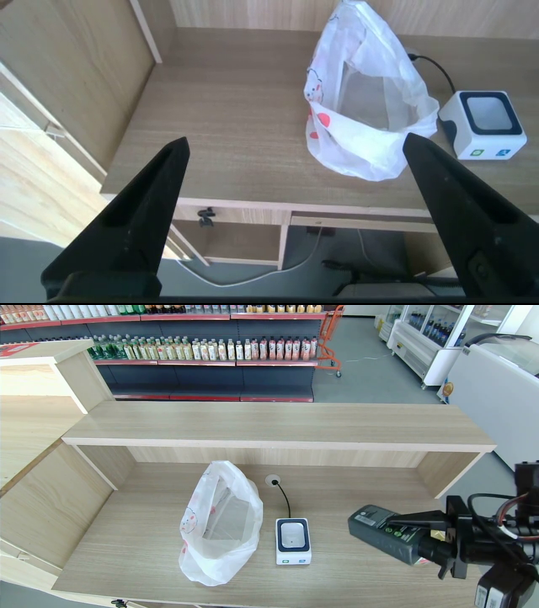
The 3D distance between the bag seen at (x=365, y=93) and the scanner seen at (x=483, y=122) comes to 20 cm.
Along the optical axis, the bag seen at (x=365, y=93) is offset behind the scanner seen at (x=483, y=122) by 11 cm.
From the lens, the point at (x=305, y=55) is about 63 cm away.
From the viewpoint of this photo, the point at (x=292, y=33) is 67 cm away.
